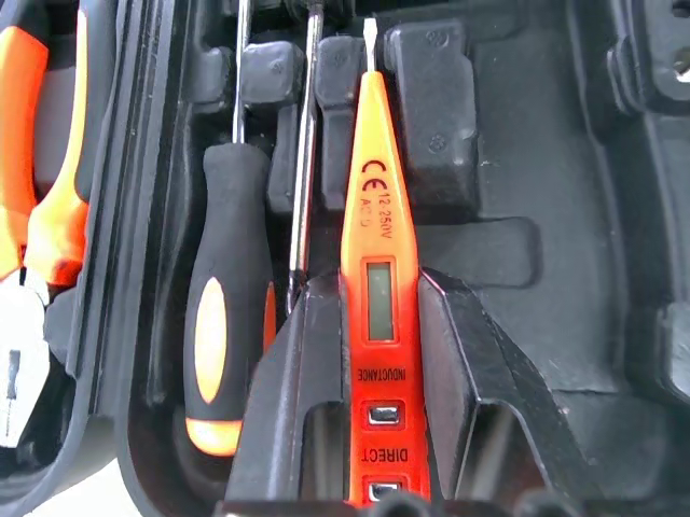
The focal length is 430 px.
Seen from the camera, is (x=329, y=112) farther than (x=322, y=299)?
Yes

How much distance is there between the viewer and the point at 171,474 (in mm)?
108

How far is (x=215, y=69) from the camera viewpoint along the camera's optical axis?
128 millimetres

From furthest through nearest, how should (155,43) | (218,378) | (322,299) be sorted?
(155,43)
(218,378)
(322,299)

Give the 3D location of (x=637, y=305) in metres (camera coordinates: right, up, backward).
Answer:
(0.068, -0.011, -0.097)

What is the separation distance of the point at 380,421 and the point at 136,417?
65 mm

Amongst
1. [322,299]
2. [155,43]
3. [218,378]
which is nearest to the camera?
[322,299]

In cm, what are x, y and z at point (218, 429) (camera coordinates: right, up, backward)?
(-3.1, -4.2, -10.5)

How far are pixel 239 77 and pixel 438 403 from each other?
0.11 m

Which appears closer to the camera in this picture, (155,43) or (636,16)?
(636,16)

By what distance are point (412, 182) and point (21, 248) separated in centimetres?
12.0

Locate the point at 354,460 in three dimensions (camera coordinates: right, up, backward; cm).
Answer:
(0.2, -4.0, -8.5)

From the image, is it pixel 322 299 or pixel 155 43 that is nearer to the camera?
pixel 322 299

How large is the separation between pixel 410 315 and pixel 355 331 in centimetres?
1.2

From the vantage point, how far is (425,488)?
0.08 m

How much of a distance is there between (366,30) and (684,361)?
110mm

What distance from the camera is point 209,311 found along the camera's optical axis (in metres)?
0.11

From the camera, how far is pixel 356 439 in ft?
0.28

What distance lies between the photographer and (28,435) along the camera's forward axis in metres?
0.12

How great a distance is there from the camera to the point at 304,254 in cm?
11.4

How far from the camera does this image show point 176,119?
0.12m

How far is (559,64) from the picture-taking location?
0.382 ft
